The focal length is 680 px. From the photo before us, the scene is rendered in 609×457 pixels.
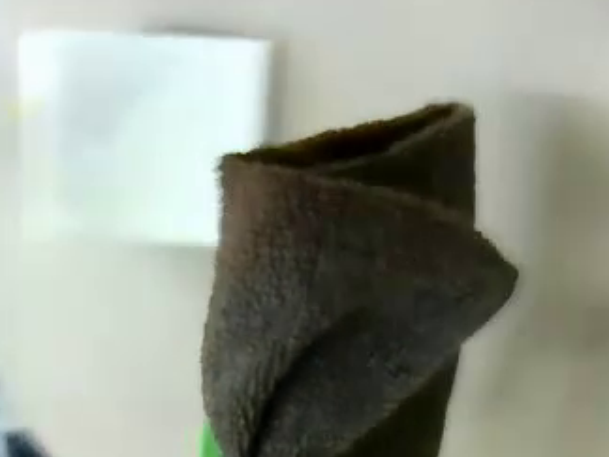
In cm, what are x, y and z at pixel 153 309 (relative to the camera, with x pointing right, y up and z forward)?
(-10.2, -5.5, 45.6)

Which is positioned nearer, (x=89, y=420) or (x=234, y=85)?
(x=234, y=85)

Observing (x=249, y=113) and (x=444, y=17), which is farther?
(x=249, y=113)

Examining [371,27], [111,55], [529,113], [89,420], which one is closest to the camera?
[529,113]

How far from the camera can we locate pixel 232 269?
12.9cm

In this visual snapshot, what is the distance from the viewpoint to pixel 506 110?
247 mm

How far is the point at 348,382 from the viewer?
0.12m

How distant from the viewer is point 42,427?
67.4 centimetres

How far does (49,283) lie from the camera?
589 millimetres

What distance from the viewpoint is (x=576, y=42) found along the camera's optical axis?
22.2cm

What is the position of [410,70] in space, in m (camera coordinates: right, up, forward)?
(0.044, 0.065, 0.276)

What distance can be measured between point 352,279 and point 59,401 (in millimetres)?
576

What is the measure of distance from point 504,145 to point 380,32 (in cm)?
7.4

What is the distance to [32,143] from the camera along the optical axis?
13.61 inches

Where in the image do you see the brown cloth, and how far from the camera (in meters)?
(356, 305), 0.123 meters

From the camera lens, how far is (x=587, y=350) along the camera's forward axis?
0.23 metres

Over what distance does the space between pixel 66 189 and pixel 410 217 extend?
266mm

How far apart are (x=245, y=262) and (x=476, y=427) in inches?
7.42
